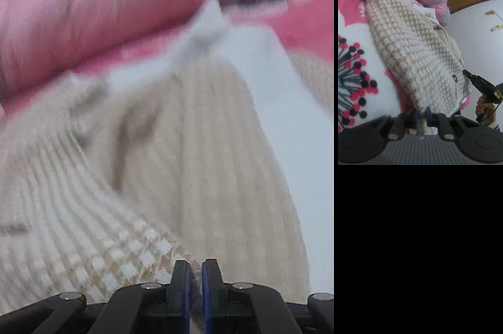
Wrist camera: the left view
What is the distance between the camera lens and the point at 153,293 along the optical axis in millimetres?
92

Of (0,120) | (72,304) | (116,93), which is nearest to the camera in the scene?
(72,304)

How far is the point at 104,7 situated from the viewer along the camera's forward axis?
70.8 cm

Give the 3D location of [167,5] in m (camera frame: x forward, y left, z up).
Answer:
(0.735, 0.004, 0.343)

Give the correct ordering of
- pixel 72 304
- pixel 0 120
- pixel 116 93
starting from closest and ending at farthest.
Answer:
pixel 72 304
pixel 116 93
pixel 0 120

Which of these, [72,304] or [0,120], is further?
[0,120]

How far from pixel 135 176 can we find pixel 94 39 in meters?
0.504

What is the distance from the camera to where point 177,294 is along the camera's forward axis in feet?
0.307

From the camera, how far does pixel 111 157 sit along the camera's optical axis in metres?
0.362

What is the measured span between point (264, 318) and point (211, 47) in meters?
0.472

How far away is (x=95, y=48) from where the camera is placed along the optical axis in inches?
29.69

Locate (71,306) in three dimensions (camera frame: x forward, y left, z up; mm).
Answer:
(81, 23, -32)

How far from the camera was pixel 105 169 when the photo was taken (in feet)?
1.141

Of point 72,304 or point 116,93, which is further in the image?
point 116,93

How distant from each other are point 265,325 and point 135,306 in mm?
30

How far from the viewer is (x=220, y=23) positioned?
539 mm

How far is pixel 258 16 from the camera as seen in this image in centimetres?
68.9

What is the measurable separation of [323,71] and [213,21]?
0.790ft

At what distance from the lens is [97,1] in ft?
2.308

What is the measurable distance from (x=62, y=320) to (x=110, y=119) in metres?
0.364

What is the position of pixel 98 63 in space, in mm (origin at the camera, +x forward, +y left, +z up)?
(750, 144, 217)

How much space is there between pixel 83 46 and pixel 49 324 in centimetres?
74.4
